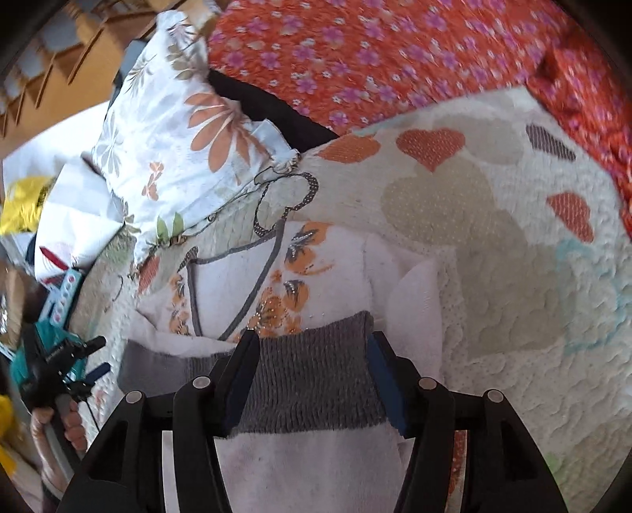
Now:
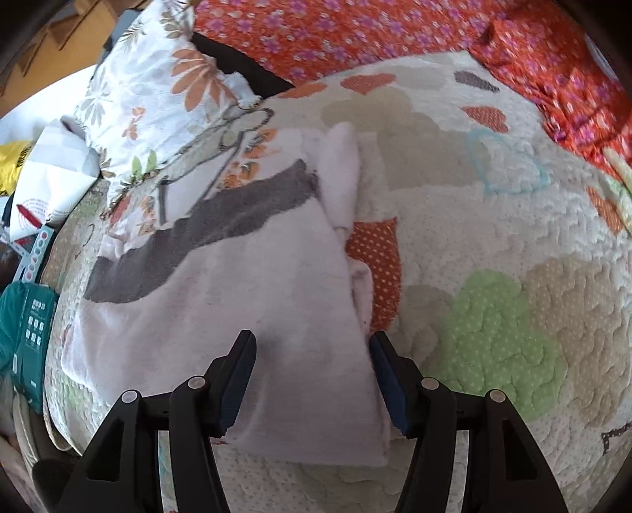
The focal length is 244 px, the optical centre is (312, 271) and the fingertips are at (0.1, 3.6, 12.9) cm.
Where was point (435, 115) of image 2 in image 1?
[521, 216]
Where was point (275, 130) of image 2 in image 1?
[324, 226]
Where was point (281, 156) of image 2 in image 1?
[335, 279]
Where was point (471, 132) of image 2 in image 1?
[559, 247]
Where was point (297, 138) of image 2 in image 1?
[355, 251]
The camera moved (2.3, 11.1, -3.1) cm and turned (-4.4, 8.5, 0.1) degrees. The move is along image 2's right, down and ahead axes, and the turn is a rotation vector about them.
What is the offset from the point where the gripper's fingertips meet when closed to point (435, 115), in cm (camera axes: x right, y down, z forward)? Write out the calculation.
In image 1: (521, 216)
Lens distortion: too large to triangulate
Estimated depth ≈ 20.3 cm
Right of the camera ≈ 13.7 cm
Down from the camera ≈ -17.3 cm
From the fingertips = (right, down, depth) − fingertips = (13.7, -17.3, 20.3) − (0.1, 3.6, 12.9) = (13.6, -20.9, 7.4) cm
Would closing now pinch that exact spot? no
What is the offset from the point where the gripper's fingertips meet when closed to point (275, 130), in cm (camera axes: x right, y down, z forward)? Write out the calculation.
In image 1: (324, 226)
Lens distortion: too large to triangulate
Estimated depth ≈ 26.1 cm
Right of the camera ≈ -4.5 cm
Down from the camera ≈ -17.4 cm
From the fingertips = (right, down, depth) − fingertips = (-4.5, -17.4, 26.1) − (0.1, 3.6, 12.9) = (-4.6, -21.0, 13.2) cm
Would closing now pinch that exact spot? no
